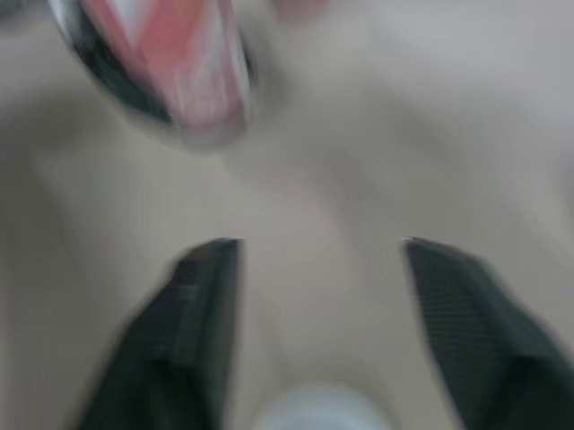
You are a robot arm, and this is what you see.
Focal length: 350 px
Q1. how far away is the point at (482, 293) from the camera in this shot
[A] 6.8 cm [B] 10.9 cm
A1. [A] 6.8 cm

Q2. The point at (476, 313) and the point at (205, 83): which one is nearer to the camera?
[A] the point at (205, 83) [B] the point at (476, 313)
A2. [B] the point at (476, 313)

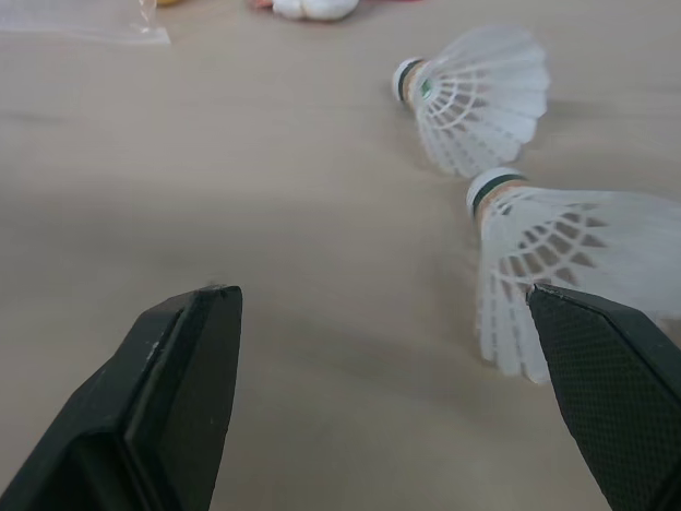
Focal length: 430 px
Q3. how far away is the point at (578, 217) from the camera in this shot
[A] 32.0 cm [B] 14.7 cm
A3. [B] 14.7 cm

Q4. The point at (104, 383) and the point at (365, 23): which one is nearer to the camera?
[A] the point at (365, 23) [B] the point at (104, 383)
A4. [B] the point at (104, 383)

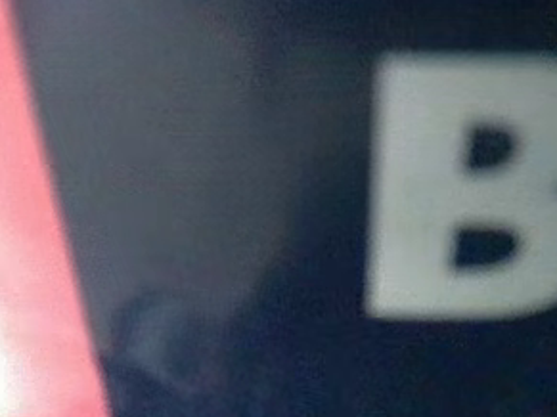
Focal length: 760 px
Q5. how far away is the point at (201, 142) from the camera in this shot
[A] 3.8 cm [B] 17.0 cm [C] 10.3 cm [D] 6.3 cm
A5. [A] 3.8 cm

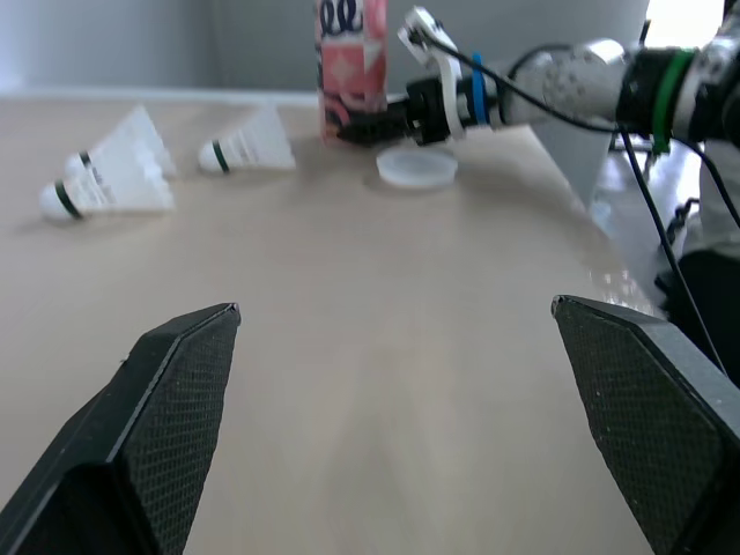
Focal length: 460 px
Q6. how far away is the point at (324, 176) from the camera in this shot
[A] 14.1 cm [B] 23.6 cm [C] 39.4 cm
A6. [C] 39.4 cm

